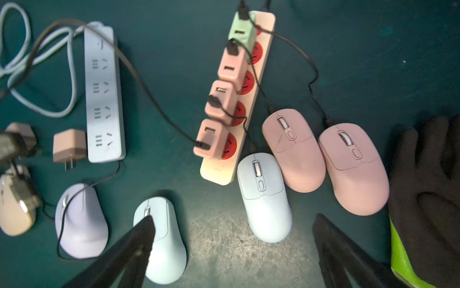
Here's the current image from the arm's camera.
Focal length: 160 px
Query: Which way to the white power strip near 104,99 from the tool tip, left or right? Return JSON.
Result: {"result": "left"}
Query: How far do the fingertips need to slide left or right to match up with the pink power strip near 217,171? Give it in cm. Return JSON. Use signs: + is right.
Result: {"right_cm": -2.3}
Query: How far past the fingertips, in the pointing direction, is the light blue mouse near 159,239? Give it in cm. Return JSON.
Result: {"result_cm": 7.4}
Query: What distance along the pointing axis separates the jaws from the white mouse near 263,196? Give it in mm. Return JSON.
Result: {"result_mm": 90}
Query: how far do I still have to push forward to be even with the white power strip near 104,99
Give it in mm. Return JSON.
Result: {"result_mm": 204}
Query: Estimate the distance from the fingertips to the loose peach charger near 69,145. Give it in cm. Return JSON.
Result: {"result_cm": 33.0}
